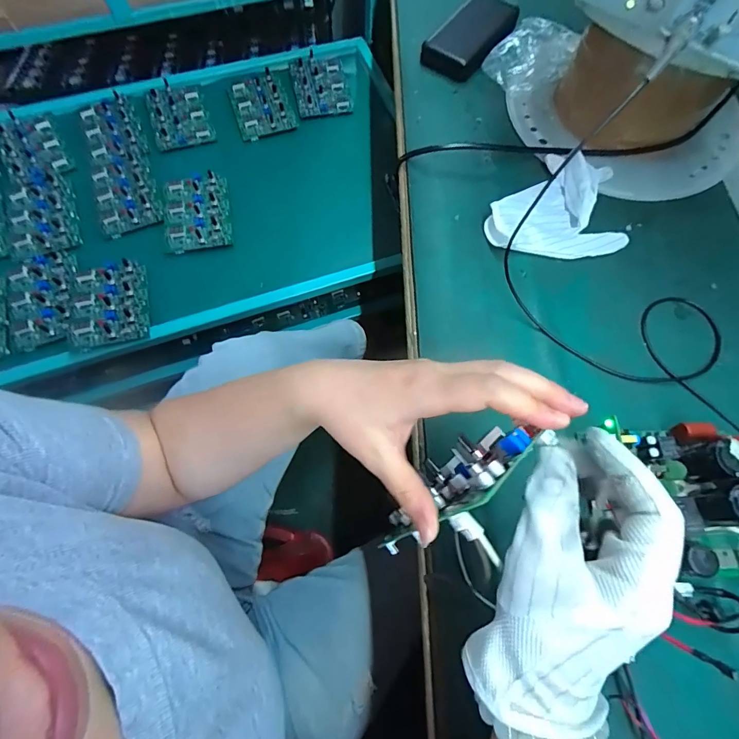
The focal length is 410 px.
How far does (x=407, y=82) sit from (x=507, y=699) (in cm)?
64.8

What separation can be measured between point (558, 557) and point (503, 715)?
0.08m

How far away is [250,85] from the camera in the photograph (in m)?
0.76

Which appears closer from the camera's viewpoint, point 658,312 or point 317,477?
point 658,312

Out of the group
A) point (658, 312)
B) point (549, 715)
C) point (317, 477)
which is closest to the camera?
point (549, 715)

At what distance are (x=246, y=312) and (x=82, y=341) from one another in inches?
8.65

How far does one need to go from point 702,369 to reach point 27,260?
0.91 meters

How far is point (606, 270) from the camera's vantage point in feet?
1.45

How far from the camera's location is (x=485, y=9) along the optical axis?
0.58 metres

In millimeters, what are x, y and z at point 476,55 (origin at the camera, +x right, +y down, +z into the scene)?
(141, -415, 538)

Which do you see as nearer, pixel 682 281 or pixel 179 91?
pixel 682 281

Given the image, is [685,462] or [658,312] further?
[658,312]

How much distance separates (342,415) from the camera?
10.13 inches

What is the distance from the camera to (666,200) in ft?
1.59

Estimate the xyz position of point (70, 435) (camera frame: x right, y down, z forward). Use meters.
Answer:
(-0.195, 0.043, 0.266)

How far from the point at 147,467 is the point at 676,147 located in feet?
2.23

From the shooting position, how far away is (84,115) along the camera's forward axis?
732mm

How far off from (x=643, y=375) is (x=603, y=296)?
0.300ft

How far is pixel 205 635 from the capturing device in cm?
26.8

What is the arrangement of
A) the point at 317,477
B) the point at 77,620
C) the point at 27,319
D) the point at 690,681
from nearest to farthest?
the point at 77,620
the point at 690,681
the point at 27,319
the point at 317,477

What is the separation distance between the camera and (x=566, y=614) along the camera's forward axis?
0.615ft

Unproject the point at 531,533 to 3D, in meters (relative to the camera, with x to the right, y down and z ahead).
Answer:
(0.083, 0.085, 0.210)

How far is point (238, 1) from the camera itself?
2.320ft
